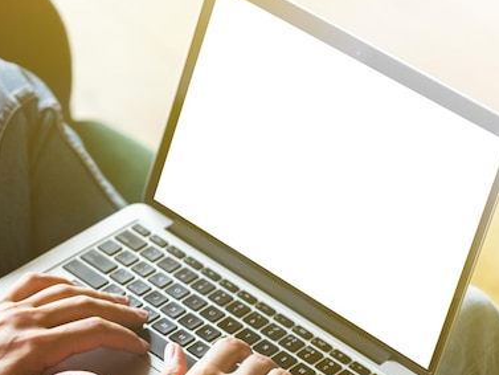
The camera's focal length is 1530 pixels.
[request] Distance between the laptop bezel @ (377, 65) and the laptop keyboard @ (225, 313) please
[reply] Roughly 20.3 cm
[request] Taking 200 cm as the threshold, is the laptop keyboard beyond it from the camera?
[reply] No
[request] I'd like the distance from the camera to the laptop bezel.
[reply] Roughly 102.3 cm
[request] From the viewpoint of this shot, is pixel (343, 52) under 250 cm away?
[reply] Yes
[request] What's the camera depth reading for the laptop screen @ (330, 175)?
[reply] Roughly 105.7 cm
